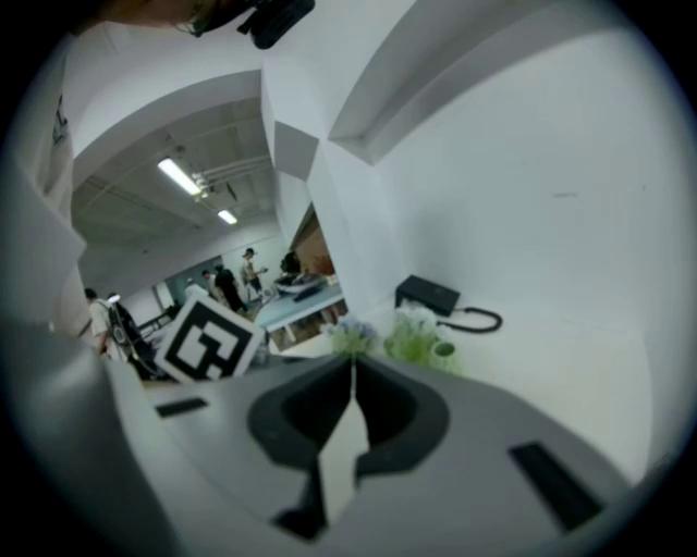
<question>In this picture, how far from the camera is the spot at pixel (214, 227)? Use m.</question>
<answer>About 4.468 m</answer>
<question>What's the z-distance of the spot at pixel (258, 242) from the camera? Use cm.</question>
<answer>About 501.9 cm</answer>
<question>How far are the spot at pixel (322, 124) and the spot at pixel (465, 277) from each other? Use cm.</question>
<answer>About 77.7 cm</answer>
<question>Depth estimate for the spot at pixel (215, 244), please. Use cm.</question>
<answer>About 454.7 cm</answer>
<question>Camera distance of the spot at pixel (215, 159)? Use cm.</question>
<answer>About 209.0 cm</answer>
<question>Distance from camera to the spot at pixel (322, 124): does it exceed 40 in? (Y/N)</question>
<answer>N</answer>
